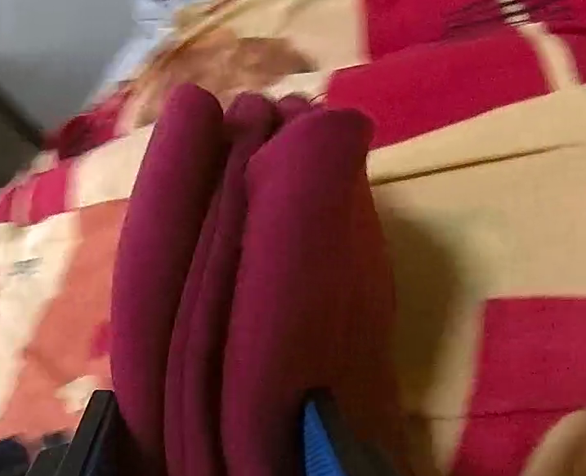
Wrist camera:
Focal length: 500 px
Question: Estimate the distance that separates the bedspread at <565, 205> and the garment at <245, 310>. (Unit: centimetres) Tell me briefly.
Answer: Around 15.4 cm.

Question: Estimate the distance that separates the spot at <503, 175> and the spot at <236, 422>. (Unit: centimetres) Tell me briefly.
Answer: Around 16.9 cm.

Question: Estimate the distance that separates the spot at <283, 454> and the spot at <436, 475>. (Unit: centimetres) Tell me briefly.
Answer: Around 9.6 cm.

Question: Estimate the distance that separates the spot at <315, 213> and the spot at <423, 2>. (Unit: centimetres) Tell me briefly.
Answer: Around 34.8 cm.

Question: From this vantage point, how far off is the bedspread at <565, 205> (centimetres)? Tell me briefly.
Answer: Close to 19.0 cm.

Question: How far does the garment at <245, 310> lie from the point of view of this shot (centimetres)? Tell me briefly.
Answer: The depth is 10.6 cm.

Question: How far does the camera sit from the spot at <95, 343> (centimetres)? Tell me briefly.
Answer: 33.3 cm from the camera.

